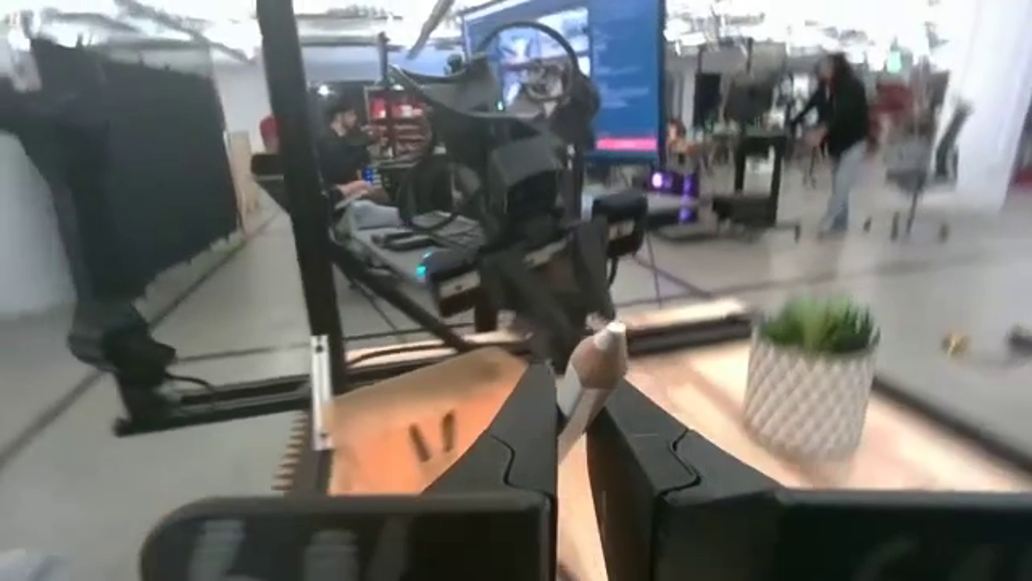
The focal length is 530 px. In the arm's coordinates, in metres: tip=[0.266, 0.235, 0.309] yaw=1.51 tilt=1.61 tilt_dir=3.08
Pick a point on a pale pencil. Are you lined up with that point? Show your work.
Pale pencil: pixel (595, 363)
Where the gripper would land if lowered straight down: below the image
Offset right in the image ≈ 0.002 m
Offset up in the image ≈ -0.018 m, after correcting for the viewing angle (in raw pixels, the point is above the landing spot)
Image right, in the arm's axes = (cos(yaw), sin(yaw)) = (cos(1.51), sin(1.51)) = (0.061, 0.998)
Image up, in the arm's axes = (-sin(yaw), cos(yaw)) = (-0.998, 0.061)
Move = offset right · image right + offset up · image up = 0.002 · (0.061, 0.998) + (-0.018) · (-0.998, 0.061) = (0.018, 0.001) m
New position = tip + move = (0.266, 0.235) + (0.018, 0.001) = (0.284, 0.236) m
Distance to move = √(0.018² + 0.001²) = 0.018 m
Lined up (within 0.02 m)? 0.018 < 0.02, so yes
